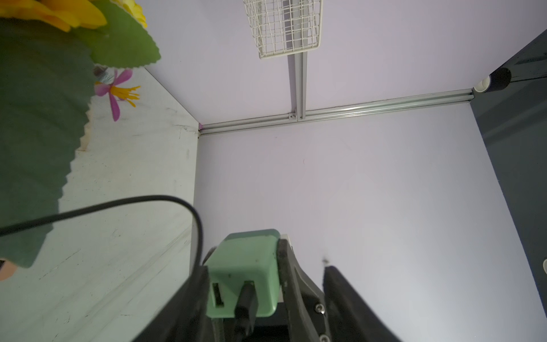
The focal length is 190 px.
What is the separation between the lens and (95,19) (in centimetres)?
9.4

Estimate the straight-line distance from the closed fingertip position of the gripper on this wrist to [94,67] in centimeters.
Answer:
13.6

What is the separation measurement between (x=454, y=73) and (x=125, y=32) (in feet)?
2.526

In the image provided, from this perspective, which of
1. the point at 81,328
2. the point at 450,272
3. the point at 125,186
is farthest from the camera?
the point at 450,272

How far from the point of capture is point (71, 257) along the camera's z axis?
0.295 meters

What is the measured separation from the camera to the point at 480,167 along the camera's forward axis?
57.4 cm

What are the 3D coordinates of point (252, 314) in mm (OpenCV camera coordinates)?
(-6, 48, 68)

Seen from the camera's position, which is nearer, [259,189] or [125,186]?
[125,186]

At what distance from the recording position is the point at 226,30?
412 mm

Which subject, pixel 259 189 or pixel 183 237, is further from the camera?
pixel 259 189

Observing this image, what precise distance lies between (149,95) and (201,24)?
0.216 meters

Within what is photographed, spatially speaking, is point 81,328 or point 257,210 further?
point 257,210

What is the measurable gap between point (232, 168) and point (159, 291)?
402 mm

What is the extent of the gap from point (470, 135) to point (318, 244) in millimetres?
573

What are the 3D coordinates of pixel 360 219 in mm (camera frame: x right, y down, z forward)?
(287, 149, 604)

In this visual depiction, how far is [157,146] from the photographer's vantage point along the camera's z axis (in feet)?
1.639

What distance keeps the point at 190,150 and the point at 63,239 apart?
0.405 m

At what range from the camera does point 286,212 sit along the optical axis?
65.1 cm

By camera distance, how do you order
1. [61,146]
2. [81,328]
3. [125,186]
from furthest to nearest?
1. [125,186]
2. [81,328]
3. [61,146]

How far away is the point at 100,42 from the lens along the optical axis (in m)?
0.100

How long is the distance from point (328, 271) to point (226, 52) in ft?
1.639

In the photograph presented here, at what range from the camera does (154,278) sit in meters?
0.454

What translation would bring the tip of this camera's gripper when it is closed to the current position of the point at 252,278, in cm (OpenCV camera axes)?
(-0.9, 0.4, 0.6)

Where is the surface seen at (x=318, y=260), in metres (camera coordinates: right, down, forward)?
(0.154, 0.267, 0.600)

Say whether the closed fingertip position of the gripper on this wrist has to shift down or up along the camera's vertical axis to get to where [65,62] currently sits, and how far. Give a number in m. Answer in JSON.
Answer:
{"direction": "up", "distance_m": 0.097}

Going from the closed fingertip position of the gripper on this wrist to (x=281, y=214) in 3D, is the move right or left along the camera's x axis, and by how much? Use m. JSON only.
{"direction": "right", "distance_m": 0.041}

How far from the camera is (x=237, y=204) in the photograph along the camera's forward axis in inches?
27.13
